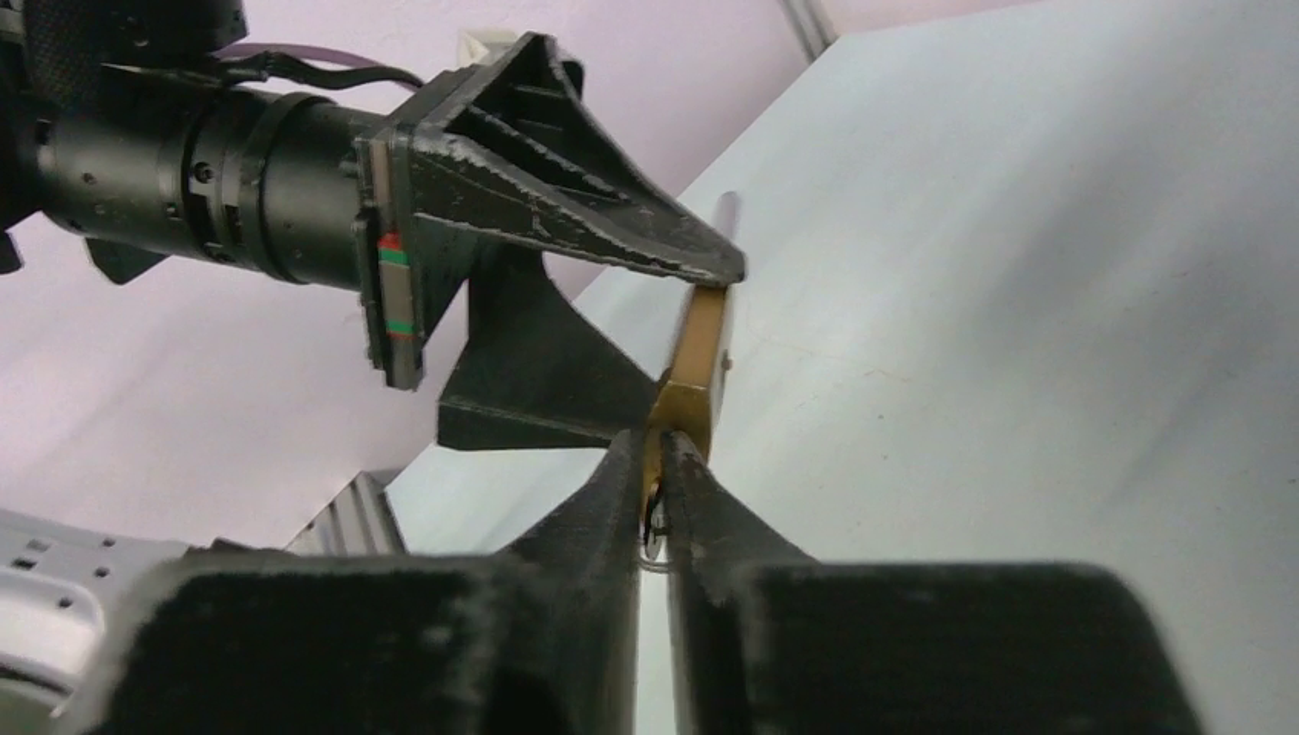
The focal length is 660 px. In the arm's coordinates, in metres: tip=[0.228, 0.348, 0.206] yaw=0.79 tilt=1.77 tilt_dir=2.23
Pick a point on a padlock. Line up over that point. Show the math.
Padlock: at (702, 360)
Spot straight below the gripper: below the image
Offset right in the image ≈ 0.018 m
Offset up in the image ≈ 0.010 m
Image right, in the arm's axes = (cos(yaw), sin(yaw)) = (cos(0.79), sin(0.79)) = (0.704, 0.710)
Image up, in the arm's axes = (-sin(yaw), cos(yaw)) = (-0.710, 0.704)
Move = offset right × image right + offset up × image up = 0.018 × (0.704, 0.710) + 0.010 × (-0.710, 0.704) = (0.006, 0.020) m
New position = tip + move = (0.228, 0.348) + (0.006, 0.020) = (0.234, 0.368) m
Distance to move = √(0.006² + 0.020²) = 0.021 m
Lined up before moving (within 0.02 m)? 0.021 ≥ 0.02, so no
